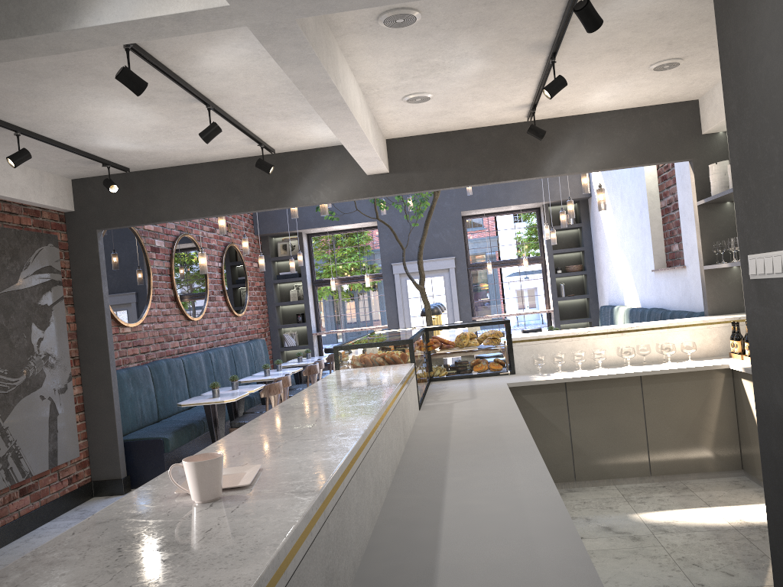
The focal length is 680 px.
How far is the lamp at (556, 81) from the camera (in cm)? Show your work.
Edges: (555, 59), (544, 94)
Actual size ≈ 23.0 cm
Size in the image = √((555 − 544)² + (94 − 59)²) = 37 px
Distance from the camera = focal length × actual size / size in the image = 680 × 23.0 / 37 = 422.7 cm
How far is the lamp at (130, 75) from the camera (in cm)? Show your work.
Edges: (125, 48), (146, 88)
Actual size ≈ 22.8 cm
Size in the image = √((146 − 125)² + (88 − 48)²) = 45 px
Distance from the camera = focal length × actual size / size in the image = 680 × 22.8 / 45 = 344.5 cm
